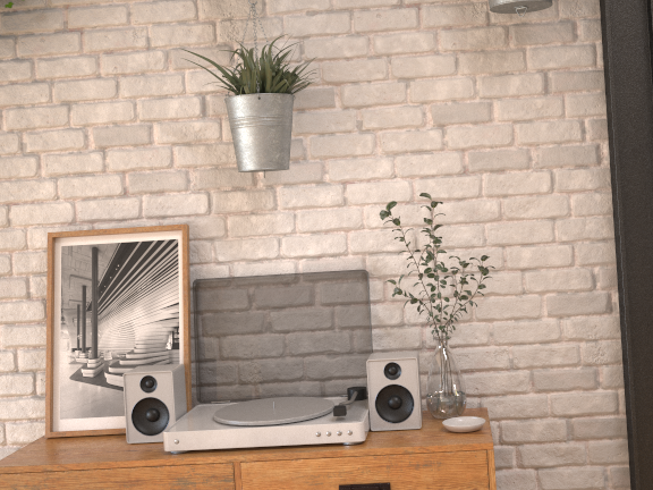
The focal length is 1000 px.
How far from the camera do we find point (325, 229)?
2.94 m

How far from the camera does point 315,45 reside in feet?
9.57

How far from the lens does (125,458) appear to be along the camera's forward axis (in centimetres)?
258

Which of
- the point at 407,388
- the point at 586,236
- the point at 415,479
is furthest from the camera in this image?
the point at 586,236

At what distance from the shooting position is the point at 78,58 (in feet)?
9.86

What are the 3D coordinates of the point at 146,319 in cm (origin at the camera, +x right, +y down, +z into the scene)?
(-51, 21, 293)

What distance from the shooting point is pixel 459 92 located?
2.87m

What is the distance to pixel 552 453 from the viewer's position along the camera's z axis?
288 cm

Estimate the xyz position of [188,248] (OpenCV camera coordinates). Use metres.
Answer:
(-0.39, 0.01, 2.93)

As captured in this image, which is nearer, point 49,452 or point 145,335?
point 49,452

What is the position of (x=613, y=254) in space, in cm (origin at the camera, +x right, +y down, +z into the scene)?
(82, 3, 283)

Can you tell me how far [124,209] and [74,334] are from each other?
38 cm

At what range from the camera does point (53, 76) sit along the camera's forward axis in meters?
3.02

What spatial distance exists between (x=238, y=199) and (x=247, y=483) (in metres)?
0.85

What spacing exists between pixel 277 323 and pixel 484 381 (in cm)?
62

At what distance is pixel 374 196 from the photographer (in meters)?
2.91

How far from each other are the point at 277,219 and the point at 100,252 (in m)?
0.52

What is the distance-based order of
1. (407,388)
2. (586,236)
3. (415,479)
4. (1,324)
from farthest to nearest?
(1,324) → (586,236) → (407,388) → (415,479)

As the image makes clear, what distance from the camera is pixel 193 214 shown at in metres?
2.98

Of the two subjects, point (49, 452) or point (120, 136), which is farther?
point (120, 136)

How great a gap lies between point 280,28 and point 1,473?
1.41 metres

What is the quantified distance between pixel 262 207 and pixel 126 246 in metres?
0.41

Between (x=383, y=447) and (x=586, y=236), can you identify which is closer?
(x=383, y=447)
